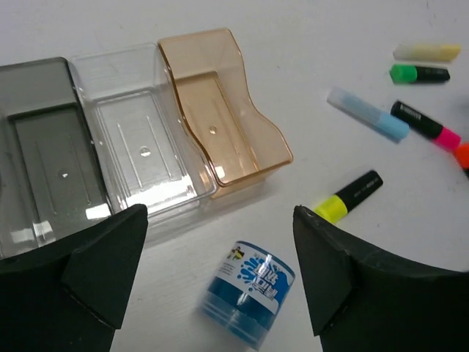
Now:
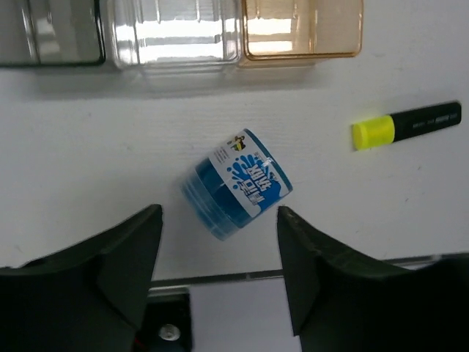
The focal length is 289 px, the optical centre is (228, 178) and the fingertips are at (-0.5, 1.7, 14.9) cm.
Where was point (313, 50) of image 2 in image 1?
[259, 169]
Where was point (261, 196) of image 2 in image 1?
[274, 290]
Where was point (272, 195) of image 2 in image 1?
[282, 285]
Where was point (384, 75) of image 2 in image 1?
[315, 170]
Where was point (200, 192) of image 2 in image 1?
[222, 307]
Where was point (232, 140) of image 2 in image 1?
[230, 254]
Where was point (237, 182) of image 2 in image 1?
[251, 285]
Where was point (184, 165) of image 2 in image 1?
[194, 295]
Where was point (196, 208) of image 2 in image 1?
[224, 325]
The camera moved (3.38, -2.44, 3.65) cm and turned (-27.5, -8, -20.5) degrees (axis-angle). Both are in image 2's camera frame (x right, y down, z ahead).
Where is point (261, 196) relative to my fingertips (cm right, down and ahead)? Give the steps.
In image 1: (274, 290)
Lens distortion: small
Corrected for the turn = (274, 290) rotated by (27.5, 8, 20.5) degrees = (295, 165)
Disparity in x = 295 - 261 = 34 px
Pixels from centre = 295 - 228 = 67 px
Depth = (focal length × move right - pixels from centre × move ahead) / disparity = (289 × 3.38 - 67 × 3.65) / 34 = (976.82 - 244.55) / 34 = 732.27 / 34 = 21.5 cm
Right of the camera = (x - centre x) × depth / focal length = (261 - 228) × 21.5 / 289 = 2.5 cm
Down from the camera = (y - centre y) × depth / focal length = (196 - 178) × 21.5 / 289 = 1.3 cm
From the fingertips = (right, down, depth) - fingertips = (2.5, 1.3, 21.5) - (-0.5, 1.7, 14.9) = (3.0, -0.4, 6.6) cm
Between the fingers? no
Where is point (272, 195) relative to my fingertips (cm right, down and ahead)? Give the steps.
In image 1: (282, 285)
Lens distortion: small
Corrected for the turn = (282, 285) rotated by (27.5, 8, 20.5) degrees = (304, 164)
Disparity in x = 304 - 272 = 32 px
Pixels from centre = 304 - 228 = 76 px
Depth = (focal length × move right - pixels from centre × move ahead) / disparity = (289 × 3.38 - 76 × 3.65) / 32 = (976.82 - 277.4) / 32 = 699.42 / 32 = 21.9 cm
Right of the camera = (x - centre x) × depth / focal length = (272 - 228) × 21.9 / 289 = 3.3 cm
Down from the camera = (y - centre y) × depth / focal length = (195 - 178) × 21.9 / 289 = 1.3 cm
From the fingertips = (right, down, depth) - fingertips = (3.3, 1.3, 21.9) - (-0.5, 1.7, 14.9) = (3.8, -0.4, 7.0) cm
Between the fingers? no
